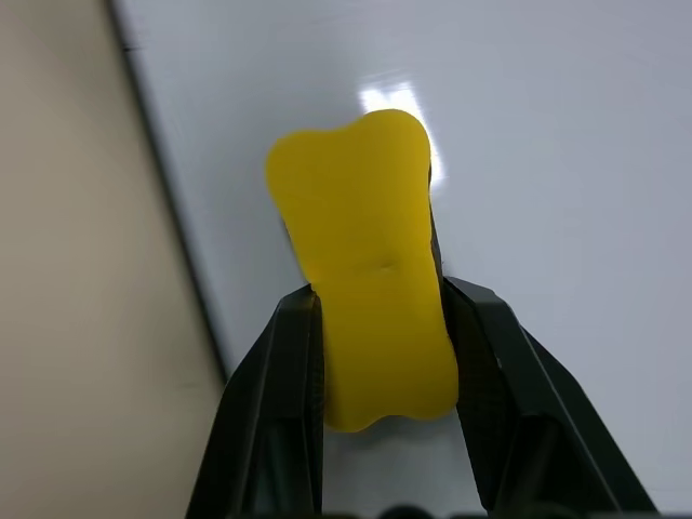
[request] I need to know: is point (308, 465) over 2 inches from the camera?
[reply] Yep.
[request] Measure the straight-line distance from point (308, 465) to the eraser @ (368, 285). [inches]
[reply] 1.4 inches.
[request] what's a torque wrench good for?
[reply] it lets you tighten a bolt or nut to a specific torque.
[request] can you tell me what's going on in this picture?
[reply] a black two-fingered gripper has a yellow, bone-shaped object between its fingers, over a shiny white surface with a beige area on the left.
[request] depth of the eraser @ (368, 285)
[inches]
[reply] 3.4 inches.
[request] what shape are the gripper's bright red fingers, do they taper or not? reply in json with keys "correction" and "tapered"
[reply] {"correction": "the gripper's fingers are black, not red", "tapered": true}
[request] Give the depth of point (244, 94) relative to the camera. [inches]
[reply] 4.3 inches.
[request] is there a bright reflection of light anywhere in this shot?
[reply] yes, there's a bright glare on the glossy white surface.
